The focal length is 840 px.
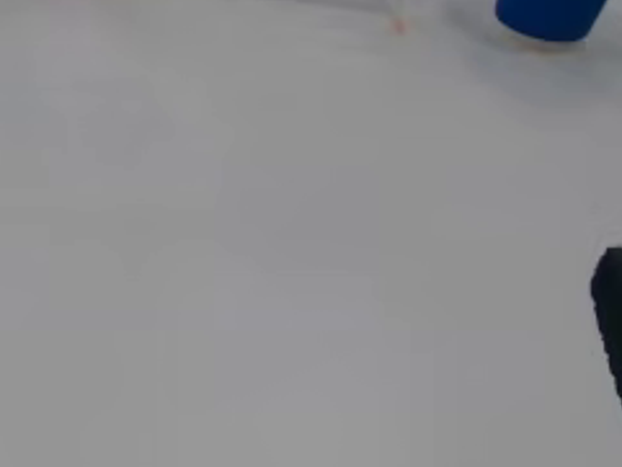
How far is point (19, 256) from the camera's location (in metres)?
0.315

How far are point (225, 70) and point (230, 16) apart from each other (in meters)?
0.065

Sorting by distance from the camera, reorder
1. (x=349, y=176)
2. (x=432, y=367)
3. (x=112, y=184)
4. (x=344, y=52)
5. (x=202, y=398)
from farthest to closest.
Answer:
(x=344, y=52) > (x=349, y=176) > (x=112, y=184) > (x=432, y=367) > (x=202, y=398)

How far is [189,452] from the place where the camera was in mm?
260

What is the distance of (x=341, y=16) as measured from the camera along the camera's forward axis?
1.726ft

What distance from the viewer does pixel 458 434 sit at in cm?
28.7

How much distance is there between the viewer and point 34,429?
0.254 meters

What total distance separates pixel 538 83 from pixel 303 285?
23.5cm

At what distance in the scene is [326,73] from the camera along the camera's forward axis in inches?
18.44

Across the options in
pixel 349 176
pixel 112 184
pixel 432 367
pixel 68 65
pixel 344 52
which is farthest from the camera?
pixel 344 52

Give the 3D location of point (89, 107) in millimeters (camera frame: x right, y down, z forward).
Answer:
(-109, -61, 405)

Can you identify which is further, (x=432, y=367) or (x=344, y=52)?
(x=344, y=52)

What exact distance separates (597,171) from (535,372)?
15.5 centimetres

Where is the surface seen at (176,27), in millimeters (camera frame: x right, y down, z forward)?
(-78, -117, 485)

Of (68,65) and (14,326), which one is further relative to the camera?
(68,65)

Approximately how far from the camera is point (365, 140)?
422 millimetres

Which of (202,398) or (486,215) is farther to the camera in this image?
(486,215)

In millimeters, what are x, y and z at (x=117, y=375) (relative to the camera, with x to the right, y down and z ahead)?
(-66, 48, 278)

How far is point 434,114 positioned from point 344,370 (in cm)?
19.4

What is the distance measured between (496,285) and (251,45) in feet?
0.695

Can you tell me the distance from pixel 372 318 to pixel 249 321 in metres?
0.048

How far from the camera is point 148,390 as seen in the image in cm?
27.5

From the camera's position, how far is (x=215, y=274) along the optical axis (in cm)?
32.7
